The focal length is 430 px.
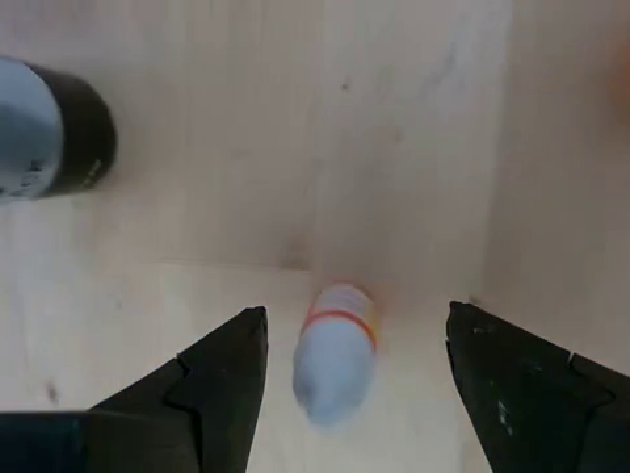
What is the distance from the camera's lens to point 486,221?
11.4 cm

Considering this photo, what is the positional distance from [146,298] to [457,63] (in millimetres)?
112

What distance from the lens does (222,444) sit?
0.232 ft

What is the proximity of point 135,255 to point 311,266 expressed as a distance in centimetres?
5.5

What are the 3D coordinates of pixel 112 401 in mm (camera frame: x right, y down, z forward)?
(-29, 24, 60)

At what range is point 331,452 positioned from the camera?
13.3cm

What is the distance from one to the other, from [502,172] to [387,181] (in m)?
0.030

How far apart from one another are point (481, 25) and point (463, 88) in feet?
0.050

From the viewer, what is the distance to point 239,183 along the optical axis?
12.2 centimetres

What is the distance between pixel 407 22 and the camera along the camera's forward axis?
10.8 centimetres

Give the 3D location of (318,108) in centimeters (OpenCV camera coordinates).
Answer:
(0.1, -3.4, 11.5)

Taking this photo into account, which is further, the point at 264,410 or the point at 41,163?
the point at 264,410

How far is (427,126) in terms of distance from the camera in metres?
0.112

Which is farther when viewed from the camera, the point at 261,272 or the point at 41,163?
the point at 261,272

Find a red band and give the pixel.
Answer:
(341, 314)

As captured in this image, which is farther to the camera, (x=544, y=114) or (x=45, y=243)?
(x=45, y=243)

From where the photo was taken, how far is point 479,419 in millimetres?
89

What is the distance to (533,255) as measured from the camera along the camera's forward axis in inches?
4.47
